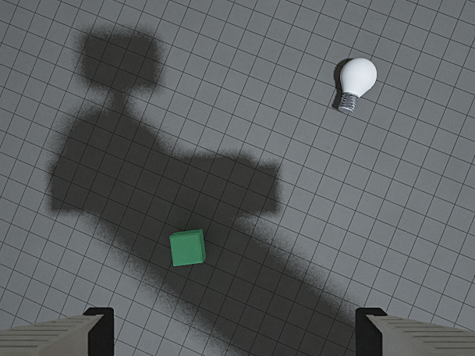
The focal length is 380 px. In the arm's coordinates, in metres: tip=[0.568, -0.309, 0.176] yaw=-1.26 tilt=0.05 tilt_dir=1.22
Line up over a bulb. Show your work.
Bulb: pixel (356, 82)
Spot straight below the gripper: (241, 244)
Gap right in the picture ≈ 0.095 m
Gap up in the picture ≈ 0.138 m
Picture right, in the arm's axes = (cos(yaw), sin(yaw)) = (cos(-1.26), sin(-1.26)) = (0.306, -0.952)
Picture up, in the arm's axes = (-sin(yaw), cos(yaw)) = (0.952, 0.306)
Move = gap right · picture right + gap up · picture up = 0.095 · (0.306, -0.952) + 0.138 · (0.952, 0.306) = (0.160, -0.048) m
Target = tip + move = (0.568, -0.309) + (0.160, -0.048) = (0.728, -0.357) m
Length of the move = √(0.160² + (-0.048)²) = 0.167 m
Already lined up (within 0.02 m)? 0.167 ≥ 0.02, so no
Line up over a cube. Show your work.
Cube: pixel (187, 247)
Spot straight below the gripper: (241, 244)
Gap right in the picture ≈ -0.046 m
Gap up in the picture ≈ 0.001 m
Picture right, in the arm's axes = (cos(yaw), sin(yaw)) = (cos(-1.26), sin(-1.26)) = (0.306, -0.952)
Picture up, in the arm's axes = (-sin(yaw), cos(yaw)) = (0.952, 0.306)
Move = gap right · picture right + gap up · picture up = -0.046 · (0.306, -0.952) + 0.001 · (0.952, 0.306) = (-0.013, 0.044) m
Target = tip + move = (0.568, -0.309) + (-0.013, 0.044) = (0.555, -0.265) m
Length of the move = √((-0.013)² + 0.044²) = 0.046 m
Already lined up (within 0.02 m)? 0.046 ≥ 0.02, so no
